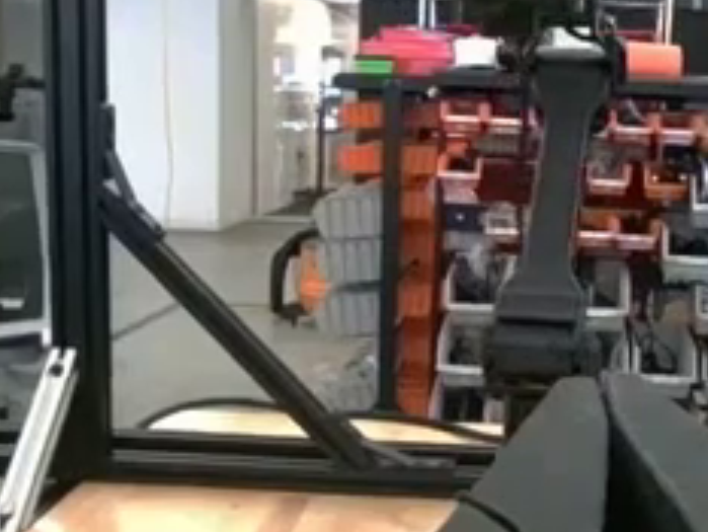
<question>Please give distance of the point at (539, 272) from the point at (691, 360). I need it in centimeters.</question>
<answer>The distance is about 164.2 centimeters.</answer>
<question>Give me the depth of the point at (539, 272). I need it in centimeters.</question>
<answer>I'd say 76.1 centimeters.</answer>
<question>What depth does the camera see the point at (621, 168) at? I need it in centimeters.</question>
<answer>Roughly 219.0 centimeters from the viewpoint.</answer>
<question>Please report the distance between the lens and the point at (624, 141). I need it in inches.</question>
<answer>It's roughly 85.8 inches from the lens.</answer>
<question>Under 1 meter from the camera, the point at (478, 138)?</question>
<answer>No.</answer>
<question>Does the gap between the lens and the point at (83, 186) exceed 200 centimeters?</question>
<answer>No.</answer>
